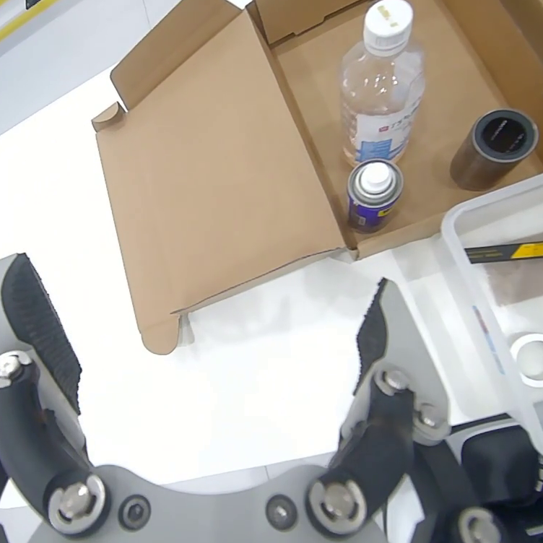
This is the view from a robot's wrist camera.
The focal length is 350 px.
Q: Which way, up or down in the image, would the brown cardboard box seen at (227, 169) have to slide to end up at the bottle?
A: up
Q: The spot occupied by the dark cylinder seen at (502, 137) is where the brown cardboard box seen at (227, 169) needs to end up; what move in the camera's left/right, up/down and forward/back directions gets it there? In cm, please.
A: right by 24.7; up by 0.4; back by 9.7
Q: Along the camera's axes, how far is it from the dark cylinder seen at (502, 137) to the small spray can seen at (375, 185) in each of left/right, up/down and forward/back? In cm, please.
A: left by 12.9; down by 5.0; back by 2.0
Q: In terms of width, is the dark cylinder smaller than 8 cm?
A: yes
Q: Which way must the bottle move to reach the dark cylinder, left or right?
A: right
Q: The bottle is where the brown cardboard box seen at (227, 169) needs to go. Does it have to move closer to the camera or farther from the camera?
A: closer
